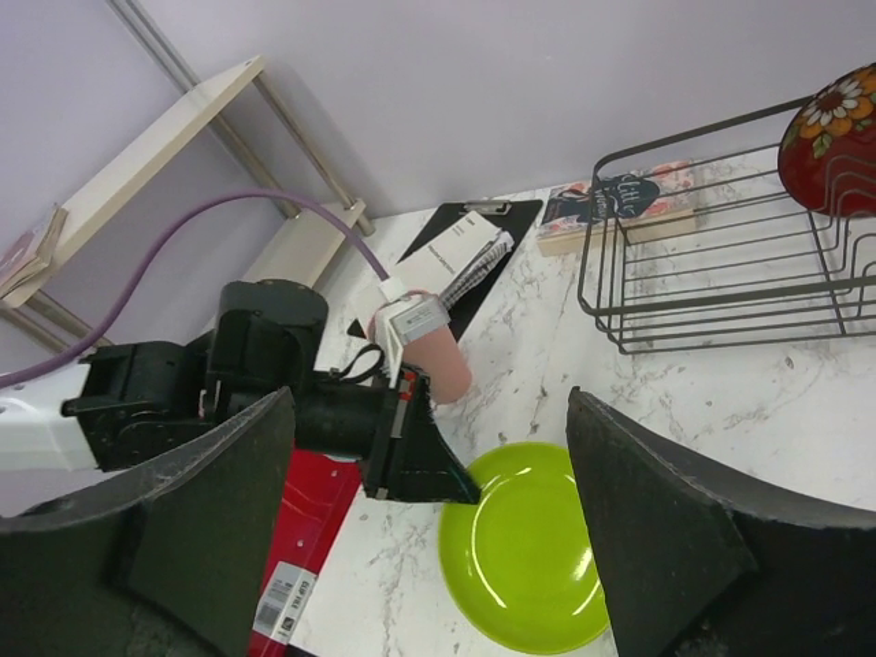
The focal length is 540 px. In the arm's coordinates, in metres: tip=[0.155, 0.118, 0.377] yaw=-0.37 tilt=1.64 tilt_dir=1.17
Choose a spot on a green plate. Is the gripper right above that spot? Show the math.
Green plate: pixel (518, 567)
Where the gripper would land: below the image
Offset right in the image ≈ -0.080 m
Offset up in the image ≈ 0.073 m
Image right, in the arm's axes = (cos(yaw), sin(yaw)) = (cos(-0.37), sin(-0.37)) = (0.932, -0.362)
Image up, in the arm's axes = (-sin(yaw), cos(yaw)) = (0.362, 0.932)
Move = offset right × image right + offset up × image up = -0.080 × (0.932, -0.362) + 0.073 × (0.362, 0.932) = (-0.048, 0.097) m
Target = tip + move = (0.155, 0.118) + (-0.048, 0.097) = (0.107, 0.215) m
Distance to move = √((-0.048)² + 0.097²) = 0.108 m
Lined up (within 0.02 m)? 0.108 ≥ 0.02, so no
